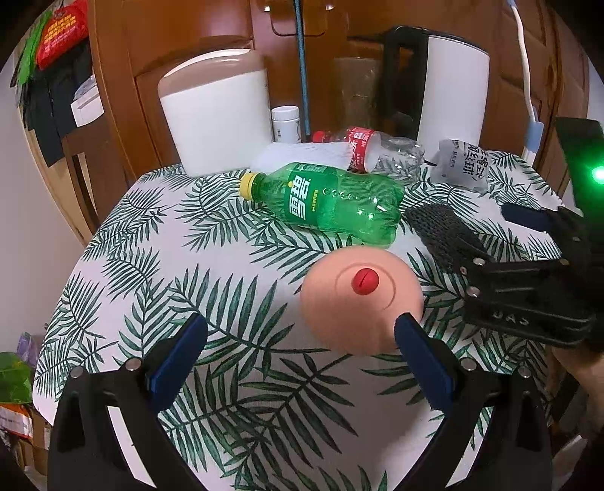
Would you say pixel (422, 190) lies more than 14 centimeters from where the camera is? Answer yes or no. yes
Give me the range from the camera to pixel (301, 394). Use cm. 12.3 centimeters
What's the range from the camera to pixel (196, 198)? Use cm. 28.1 centimeters
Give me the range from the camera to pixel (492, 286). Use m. 0.092 meters
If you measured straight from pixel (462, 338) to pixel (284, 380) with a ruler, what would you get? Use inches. 5.2 inches
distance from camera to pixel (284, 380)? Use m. 0.130 meters
